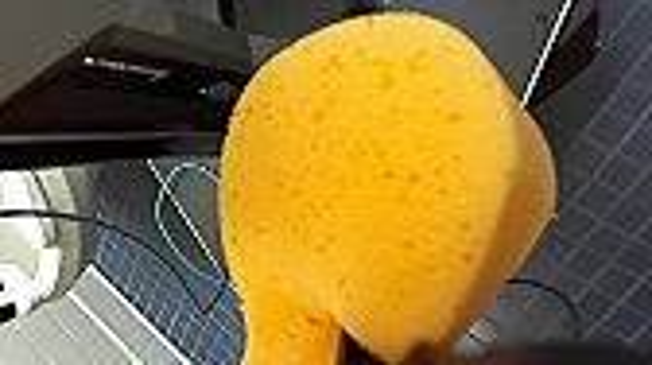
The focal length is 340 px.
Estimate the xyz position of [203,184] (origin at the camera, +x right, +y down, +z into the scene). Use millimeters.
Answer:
(-173, -2, 519)

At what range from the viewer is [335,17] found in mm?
449

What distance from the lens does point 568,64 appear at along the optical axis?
346mm

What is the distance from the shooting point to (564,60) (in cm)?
34.4

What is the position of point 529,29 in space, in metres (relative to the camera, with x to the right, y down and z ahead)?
(0.207, -0.152, 0.327)

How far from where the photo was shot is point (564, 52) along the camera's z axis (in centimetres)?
34.1

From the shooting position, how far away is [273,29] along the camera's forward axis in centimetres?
50.0

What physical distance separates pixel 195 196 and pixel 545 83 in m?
0.478

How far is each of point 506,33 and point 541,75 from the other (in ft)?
0.209

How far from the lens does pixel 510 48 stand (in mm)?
334

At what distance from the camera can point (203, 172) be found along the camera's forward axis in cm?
51.6

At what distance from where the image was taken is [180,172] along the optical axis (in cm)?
53.6
